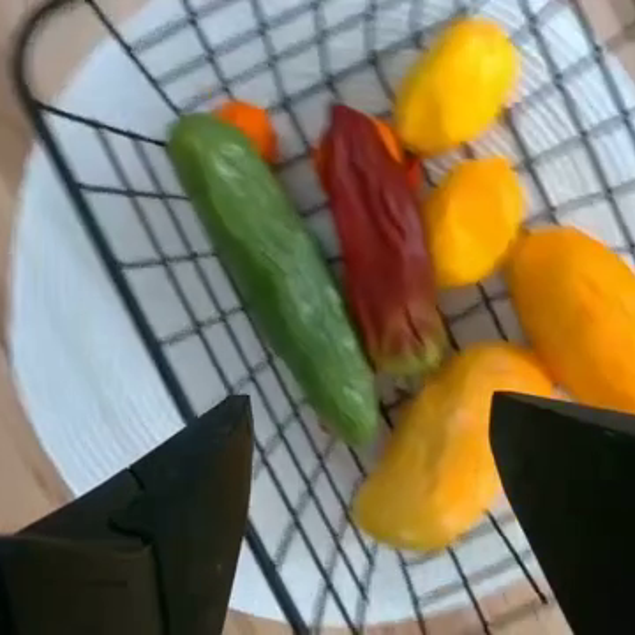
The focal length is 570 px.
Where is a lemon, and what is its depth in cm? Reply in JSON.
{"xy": [455, 80], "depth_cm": 25.8}
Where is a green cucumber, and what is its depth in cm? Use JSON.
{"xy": [274, 274], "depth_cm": 24.9}
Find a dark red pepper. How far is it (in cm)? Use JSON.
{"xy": [376, 239], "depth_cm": 25.2}
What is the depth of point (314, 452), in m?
0.324
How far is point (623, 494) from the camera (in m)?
0.068
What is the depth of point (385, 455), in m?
0.280
